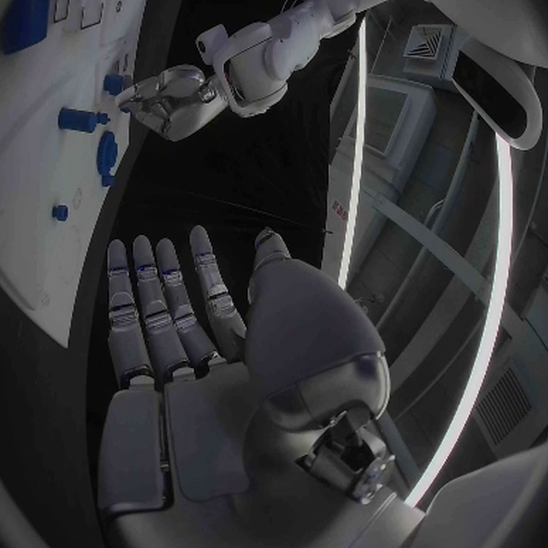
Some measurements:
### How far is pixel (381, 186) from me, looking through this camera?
82.8 in.

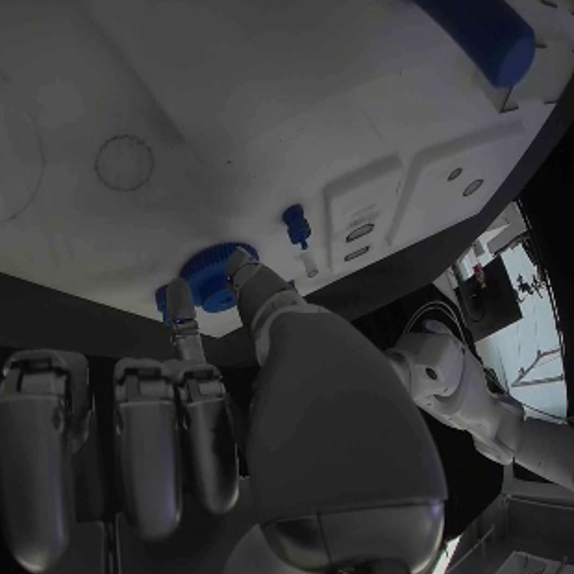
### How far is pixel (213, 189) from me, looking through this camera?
4.5 in.

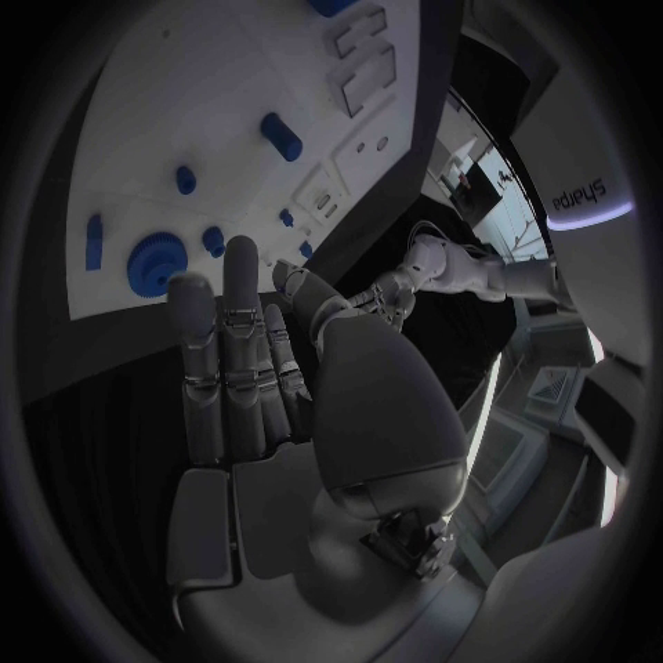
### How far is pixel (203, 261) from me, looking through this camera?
6.9 in.

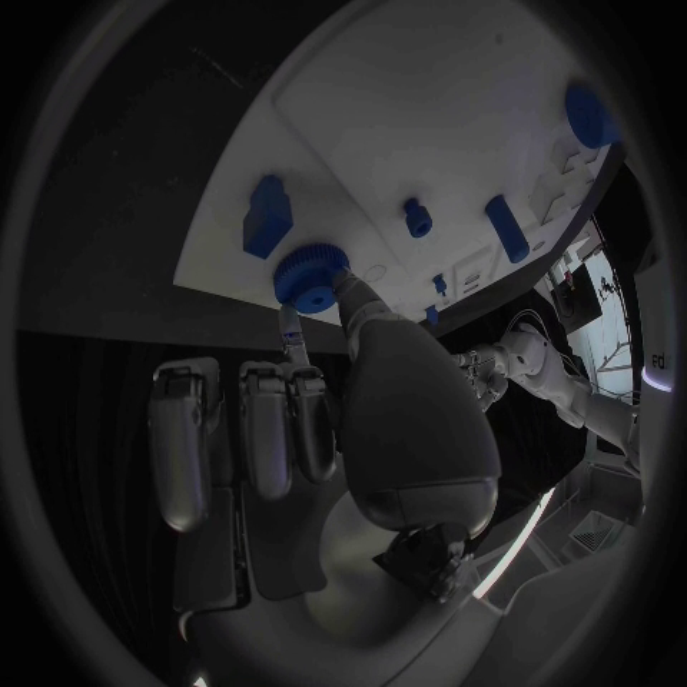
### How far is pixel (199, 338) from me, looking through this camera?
6.9 in.

